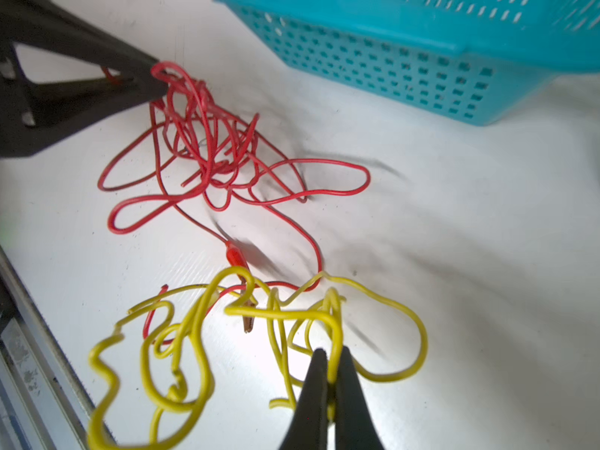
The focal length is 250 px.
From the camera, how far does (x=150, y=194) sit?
0.28 meters

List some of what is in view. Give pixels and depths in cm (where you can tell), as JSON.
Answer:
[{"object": "yellow cable", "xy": [273, 311]}, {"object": "red alligator clip", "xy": [234, 253], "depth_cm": 22.0}]

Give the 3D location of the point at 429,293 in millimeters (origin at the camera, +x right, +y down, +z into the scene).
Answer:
(90, 44, 165)

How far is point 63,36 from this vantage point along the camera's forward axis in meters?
0.12

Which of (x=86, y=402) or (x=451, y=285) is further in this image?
(x=86, y=402)

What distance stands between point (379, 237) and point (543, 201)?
0.11 m

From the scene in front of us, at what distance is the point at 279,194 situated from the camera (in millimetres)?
222

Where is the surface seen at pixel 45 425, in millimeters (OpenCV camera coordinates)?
(-226, 168, 263)

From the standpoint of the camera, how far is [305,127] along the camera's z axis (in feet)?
0.74

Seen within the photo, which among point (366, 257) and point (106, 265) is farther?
point (106, 265)

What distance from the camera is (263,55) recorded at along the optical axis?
26.0 cm

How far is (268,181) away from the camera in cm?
22.9

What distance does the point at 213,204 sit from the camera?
0.25 metres

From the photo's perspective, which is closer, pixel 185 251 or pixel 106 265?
pixel 185 251

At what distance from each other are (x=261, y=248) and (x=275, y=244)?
0.01m

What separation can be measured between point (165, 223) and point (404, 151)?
0.23m

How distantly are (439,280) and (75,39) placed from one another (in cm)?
23.1

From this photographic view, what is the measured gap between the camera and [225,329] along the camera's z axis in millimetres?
217
